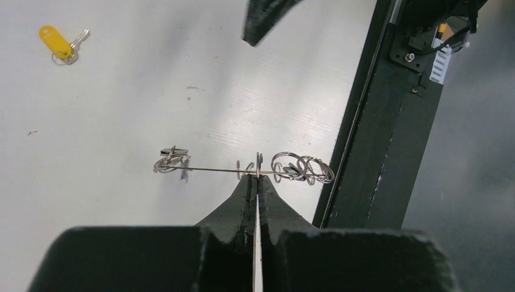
How much farther forward along the gripper's pointing direction is the yellow key than the fingertips (millimeters)? No need to be exact.
I'd say 247 millimetres.
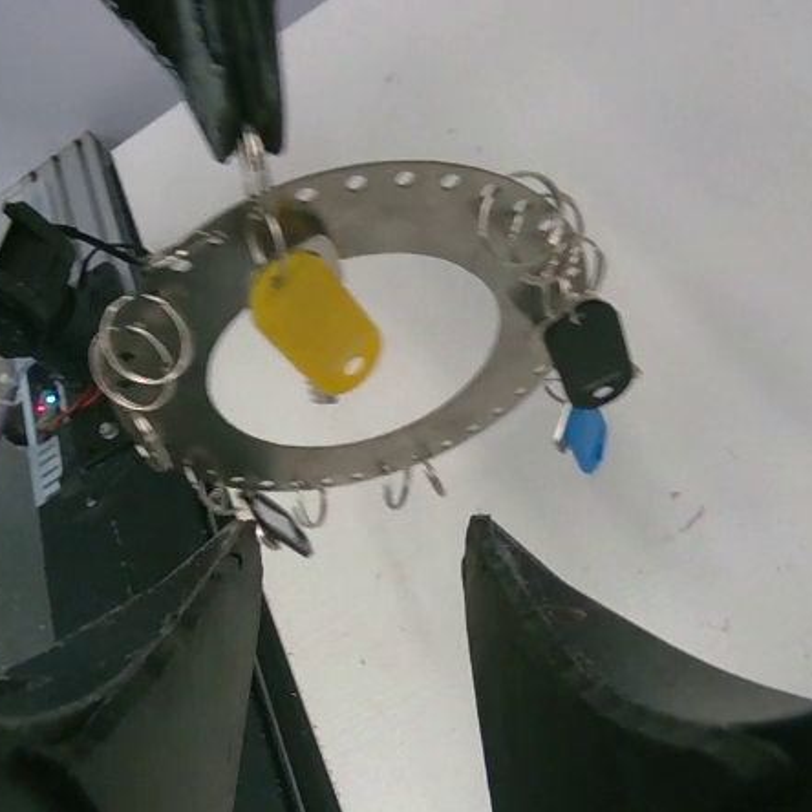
How much farther forward along the gripper's pointing direction is the yellow key at [317, 324] than the fingertips (millimeters)? No need to be exact.
I'd say 60 millimetres.
